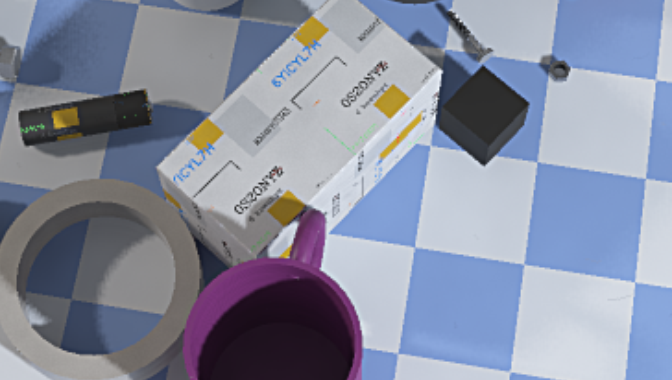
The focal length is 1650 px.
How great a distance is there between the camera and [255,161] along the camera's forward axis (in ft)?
2.470

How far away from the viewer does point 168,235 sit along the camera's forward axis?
792mm

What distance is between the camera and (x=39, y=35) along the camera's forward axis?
852mm

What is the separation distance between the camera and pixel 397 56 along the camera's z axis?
770mm
